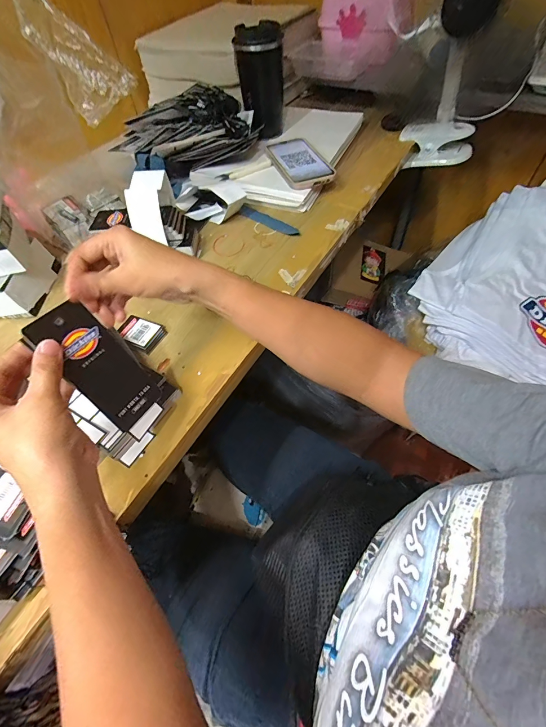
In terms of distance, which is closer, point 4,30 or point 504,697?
point 504,697

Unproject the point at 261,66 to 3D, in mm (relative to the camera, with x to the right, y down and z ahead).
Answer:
(-20, -507, 548)

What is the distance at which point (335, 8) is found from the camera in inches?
26.16

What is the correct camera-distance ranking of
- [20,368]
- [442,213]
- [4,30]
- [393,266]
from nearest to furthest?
[20,368] → [4,30] → [442,213] → [393,266]

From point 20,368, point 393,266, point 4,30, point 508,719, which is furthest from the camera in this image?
point 393,266

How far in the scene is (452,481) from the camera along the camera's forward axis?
0.993ft

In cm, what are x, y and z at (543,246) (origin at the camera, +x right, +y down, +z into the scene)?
(60.0, -26.0, 72.9)

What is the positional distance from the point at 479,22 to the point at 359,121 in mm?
233

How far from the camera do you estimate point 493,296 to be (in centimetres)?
68.3

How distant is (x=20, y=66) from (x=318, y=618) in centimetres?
62.5

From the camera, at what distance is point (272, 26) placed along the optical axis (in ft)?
1.706

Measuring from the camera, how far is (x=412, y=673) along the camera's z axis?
0.627ft

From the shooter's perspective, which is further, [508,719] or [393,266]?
[393,266]

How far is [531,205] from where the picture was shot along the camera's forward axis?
0.723 m

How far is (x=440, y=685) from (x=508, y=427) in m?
0.158

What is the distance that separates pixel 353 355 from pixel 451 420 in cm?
9.7

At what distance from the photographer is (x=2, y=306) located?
41.3 centimetres

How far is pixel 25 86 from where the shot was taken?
35.5 centimetres

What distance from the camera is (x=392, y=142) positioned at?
66.4 cm

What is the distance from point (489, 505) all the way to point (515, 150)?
0.986 metres

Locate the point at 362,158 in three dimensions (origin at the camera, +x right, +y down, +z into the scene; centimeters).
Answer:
(18.5, -42.5, 67.1)

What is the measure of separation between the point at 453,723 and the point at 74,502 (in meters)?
0.234

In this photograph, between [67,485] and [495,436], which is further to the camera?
[495,436]
